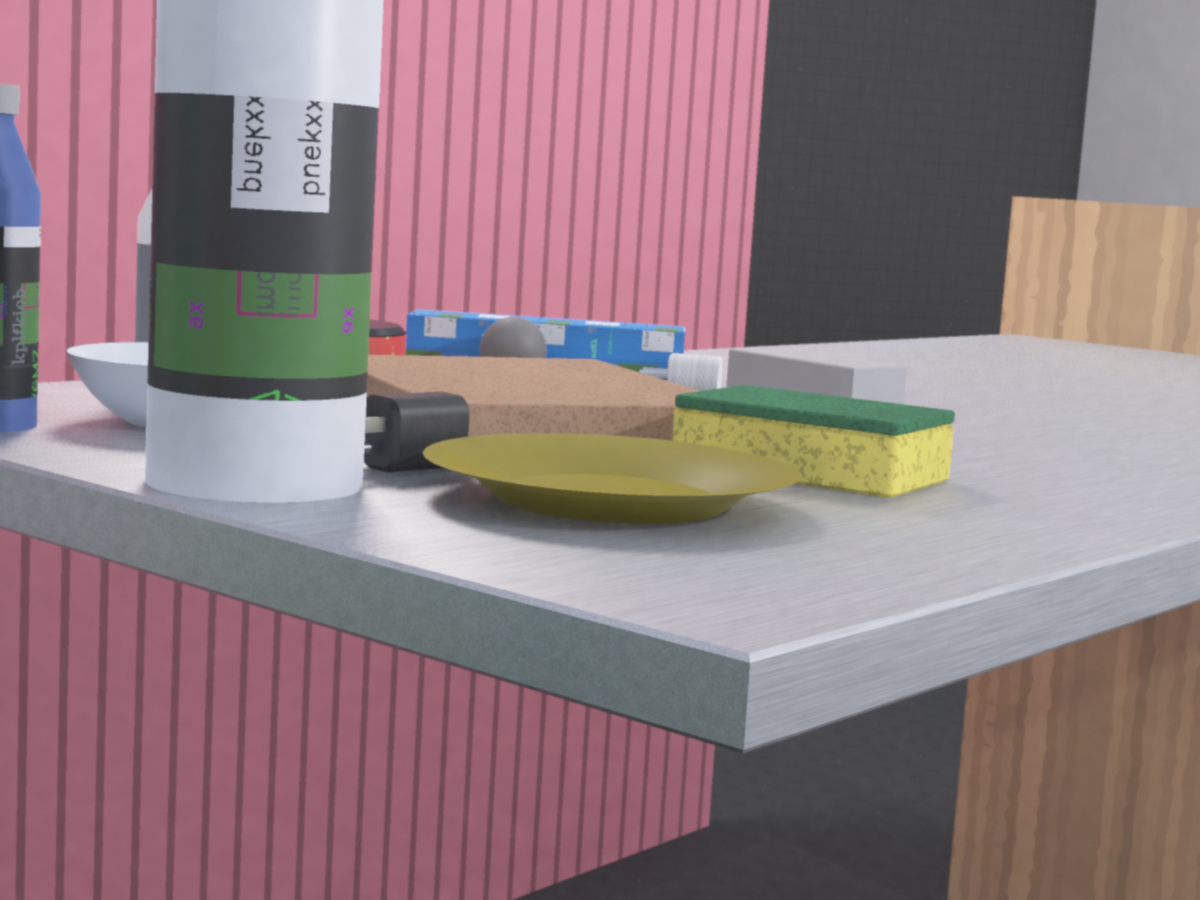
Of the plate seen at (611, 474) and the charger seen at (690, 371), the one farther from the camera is the charger.
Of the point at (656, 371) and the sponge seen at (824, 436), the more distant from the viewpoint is the point at (656, 371).
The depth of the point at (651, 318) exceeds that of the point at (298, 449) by 1286 millimeters.
